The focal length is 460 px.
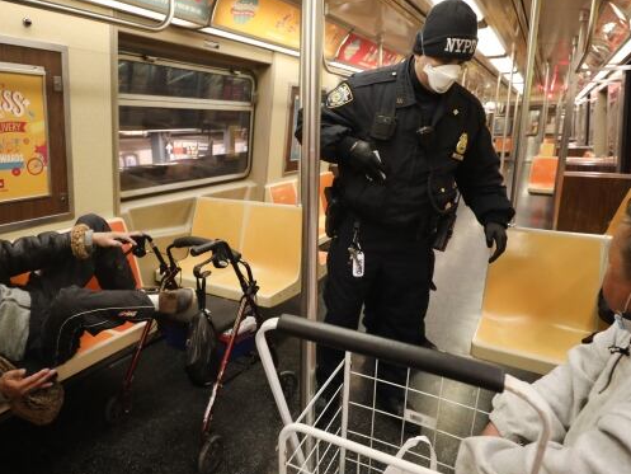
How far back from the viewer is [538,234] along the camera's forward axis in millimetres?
2746

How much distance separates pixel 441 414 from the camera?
2.74m

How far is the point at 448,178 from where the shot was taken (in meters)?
2.30

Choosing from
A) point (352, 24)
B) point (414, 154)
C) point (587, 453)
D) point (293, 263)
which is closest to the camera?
point (587, 453)

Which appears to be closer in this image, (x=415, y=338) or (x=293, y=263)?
(x=415, y=338)

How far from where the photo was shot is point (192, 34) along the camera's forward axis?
3.72 meters

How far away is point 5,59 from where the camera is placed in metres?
2.41

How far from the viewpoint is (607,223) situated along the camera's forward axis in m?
5.21

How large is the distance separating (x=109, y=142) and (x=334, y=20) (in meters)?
3.27

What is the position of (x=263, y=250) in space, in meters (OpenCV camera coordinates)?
(-0.43, 0.11, 3.66)

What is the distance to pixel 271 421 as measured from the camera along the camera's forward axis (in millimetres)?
2588

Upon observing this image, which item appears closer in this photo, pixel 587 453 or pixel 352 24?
pixel 587 453

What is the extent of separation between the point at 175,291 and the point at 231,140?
2949 mm

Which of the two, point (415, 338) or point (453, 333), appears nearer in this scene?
point (415, 338)

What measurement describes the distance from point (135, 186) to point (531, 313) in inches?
124

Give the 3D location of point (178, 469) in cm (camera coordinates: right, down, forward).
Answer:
(-68, 114, 218)

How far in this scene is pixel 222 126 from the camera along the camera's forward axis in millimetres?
4750

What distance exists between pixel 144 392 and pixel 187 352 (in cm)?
93

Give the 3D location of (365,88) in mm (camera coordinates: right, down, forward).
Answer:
(232, -729, 2276)

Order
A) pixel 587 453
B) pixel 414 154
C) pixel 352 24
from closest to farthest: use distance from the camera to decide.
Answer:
pixel 587 453 → pixel 414 154 → pixel 352 24

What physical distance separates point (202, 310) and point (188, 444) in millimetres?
762

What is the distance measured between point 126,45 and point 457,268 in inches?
167

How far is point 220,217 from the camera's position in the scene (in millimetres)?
3913
